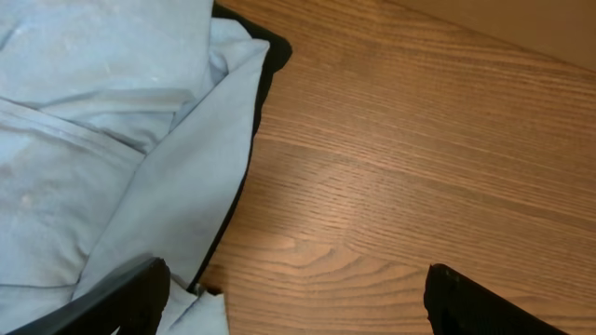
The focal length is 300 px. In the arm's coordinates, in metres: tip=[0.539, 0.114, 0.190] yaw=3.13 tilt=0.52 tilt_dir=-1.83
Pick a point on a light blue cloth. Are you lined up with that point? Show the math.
Light blue cloth: pixel (131, 73)
Where the gripper would land: (269, 213)
Error right in the picture ≈ -0.118 m
Error up in the picture ≈ 0.120 m
Picture right, in the arm's axes = (cos(yaw), sin(yaw)) = (cos(3.13), sin(3.13)) = (-1.000, 0.012)
Picture up, in the arm's axes = (-sin(yaw), cos(yaw)) = (-0.012, -1.000)
Move = error right × picture right + error up × picture up = -0.118 × (-1.000, 0.012) + 0.120 × (-0.012, -1.000) = (0.117, -0.121) m
Target = tip + move = (0.539, 0.114) + (0.117, -0.121) = (0.656, -0.007) m
Distance to move = √(0.117² + (-0.121)²) = 0.168 m
Lined up (within 0.02 m)? 0.168 ≥ 0.02, so no
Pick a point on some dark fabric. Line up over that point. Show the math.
Dark fabric: pixel (280, 47)
Where the gripper would land: (269, 213)
Error right in the picture ≈ 0.007 m
Error up in the picture ≈ 0.155 m
Picture right, in the arm's axes = (cos(yaw), sin(yaw)) = (cos(3.13), sin(3.13)) = (-1.000, 0.012)
Picture up, in the arm's axes = (-sin(yaw), cos(yaw)) = (-0.012, -1.000)
Move = error right × picture right + error up × picture up = 0.007 × (-1.000, 0.012) + 0.155 × (-0.012, -1.000) = (-0.009, -0.155) m
Target = tip + move = (0.539, 0.114) + (-0.009, -0.155) = (0.530, -0.041) m
Distance to move = √((-0.009)² + (-0.155)²) = 0.155 m
Lined up before moving (within 0.02 m)? 0.155 ≥ 0.02, so no
